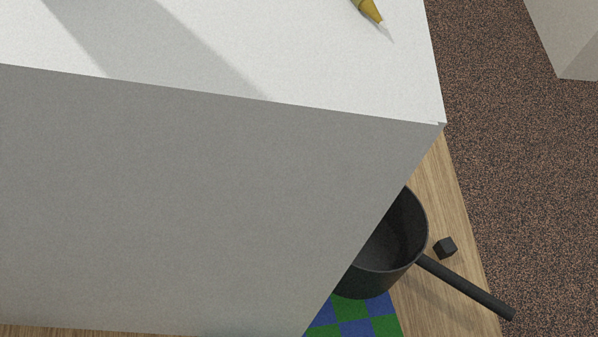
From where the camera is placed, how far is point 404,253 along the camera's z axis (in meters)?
1.121

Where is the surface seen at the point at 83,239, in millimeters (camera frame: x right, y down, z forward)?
(-244, 80, 707)

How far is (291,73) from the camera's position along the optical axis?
0.542 m

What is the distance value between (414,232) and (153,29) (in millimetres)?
687

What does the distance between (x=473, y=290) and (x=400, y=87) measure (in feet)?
1.717

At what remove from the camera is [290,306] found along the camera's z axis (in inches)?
34.56

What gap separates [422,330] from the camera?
1066mm

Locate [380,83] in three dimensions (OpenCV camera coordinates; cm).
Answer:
(7.3, -7.6, 56.1)

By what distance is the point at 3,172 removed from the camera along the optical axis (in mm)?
596

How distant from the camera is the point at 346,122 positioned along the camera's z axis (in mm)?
542

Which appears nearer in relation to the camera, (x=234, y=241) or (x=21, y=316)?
(x=234, y=241)

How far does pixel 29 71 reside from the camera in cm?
48.4

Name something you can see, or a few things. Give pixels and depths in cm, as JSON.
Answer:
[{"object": "cube", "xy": [444, 248], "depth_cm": 113.8}]

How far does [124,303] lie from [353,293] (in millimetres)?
381

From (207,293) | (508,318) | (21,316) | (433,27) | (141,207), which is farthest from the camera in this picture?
(433,27)

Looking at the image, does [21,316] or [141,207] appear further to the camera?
[21,316]

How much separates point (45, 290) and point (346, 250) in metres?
0.401

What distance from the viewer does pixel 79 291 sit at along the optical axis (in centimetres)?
82.4
